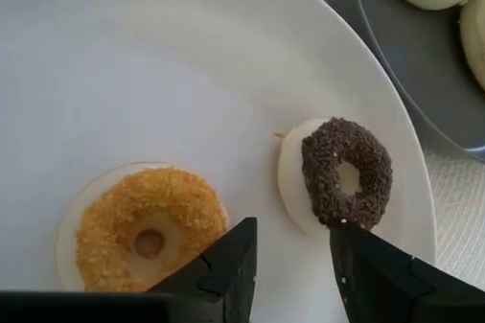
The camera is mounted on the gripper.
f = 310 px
The white plate located at 62,87 - up or down from the gripper's centerline in the wrist image?
up

teleop check: sideways distance from claw to the white plate located at 62,87 (cm)? Count right as positive.
-6.8

